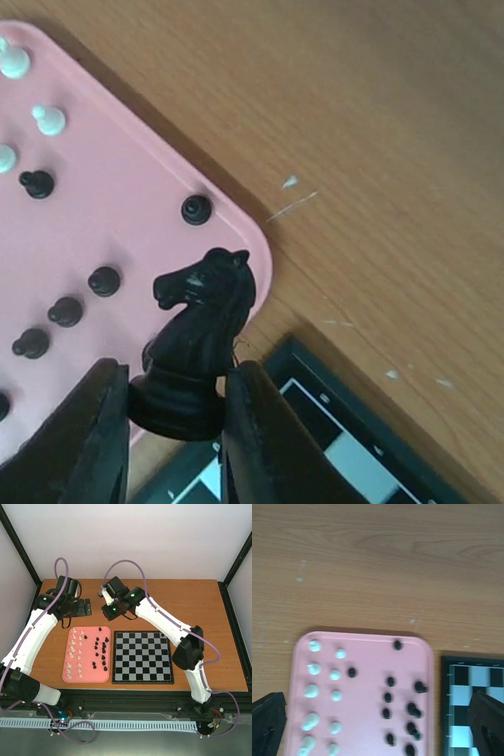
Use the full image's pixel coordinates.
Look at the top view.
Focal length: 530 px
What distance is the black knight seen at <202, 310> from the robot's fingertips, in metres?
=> 0.018 m
